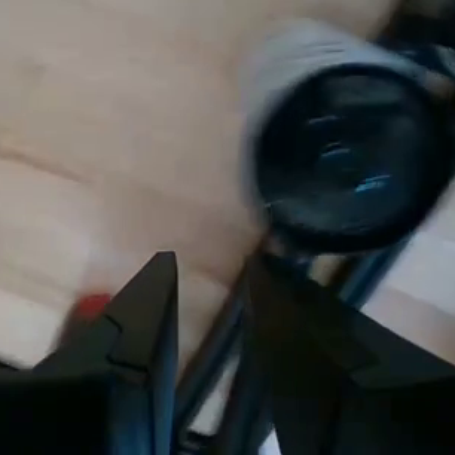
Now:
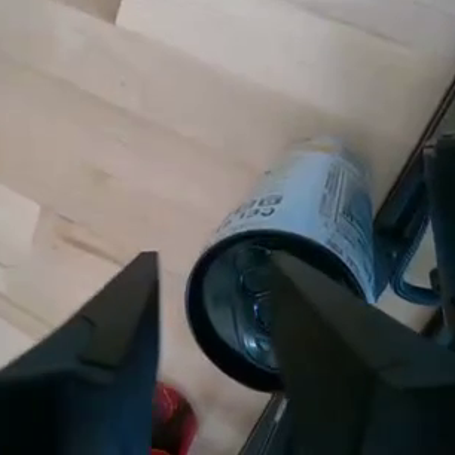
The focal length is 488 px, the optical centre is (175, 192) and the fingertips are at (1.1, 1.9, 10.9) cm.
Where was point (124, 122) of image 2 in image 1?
[55, 0]
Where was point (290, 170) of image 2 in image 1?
[292, 33]
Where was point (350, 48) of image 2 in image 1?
out of view
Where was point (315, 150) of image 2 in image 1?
[304, 19]
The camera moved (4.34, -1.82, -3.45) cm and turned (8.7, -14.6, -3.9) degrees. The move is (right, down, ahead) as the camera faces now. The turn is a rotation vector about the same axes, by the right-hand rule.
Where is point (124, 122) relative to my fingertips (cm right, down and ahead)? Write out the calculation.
Match in image 1: (55, 0)
Lens distortion: small
Corrected for the turn = (55, 0) rotated by (-8.7, 14.6, 3.9) degrees = (194, 82)
Shift in x = 194 - 124 = 70 px
Pixels from centre = 194 - 175 = 19 px
Depth = (focal length * move right - pixels from centre * move ahead) / shift = (488 * 4.34 - 19 * (-3.45)) / 70 = (2117.92 - (-65.55)) / 70 = 2183.47 / 70 = 31.2 cm
Right of the camera = (x - centre x) * depth / focal length = (124 - 175) * 31.2 / 488 = -3.3 cm
Down from the camera = (y - centre y) * depth / focal length = (122 - 192) * 31.2 / 488 = -4.5 cm
From the fingertips = (right, down, depth) - fingertips = (-3.3, -4.5, 31.2) - (1.1, 1.9, 10.9) = (-4.4, -6.4, 20.3) cm
Between the fingers? no
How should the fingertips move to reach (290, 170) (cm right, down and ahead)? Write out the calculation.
Match in image 1: (292, 33)
Lens distortion: small
Corrected for the turn = (292, 33) rotated by (-8.7, 14.6, 3.9) degrees = (437, 113)
Shift in x = 437 - 290 = 147 px
Pixels from centre = 437 - 175 = 262 px
Depth = (focal length * move right - pixels from centre * move ahead) / shift = (488 * 4.34 - 262 * (-3.45)) / 147 = (2117.92 - (-903.9)) / 147 = 3021.82 / 147 = 20.6 cm
Right of the camera = (x - centre x) * depth / focal length = (290 - 175) * 20.6 / 488 = 4.9 cm
Down from the camera = (y - centre y) * depth / focal length = (170 - 192) * 20.6 / 488 = -0.9 cm
From the fingertips = (right, down, depth) - fingertips = (4.9, -0.9, 20.6) - (1.1, 1.9, 10.9) = (3.8, -2.8, 9.7) cm
Between the fingers? no
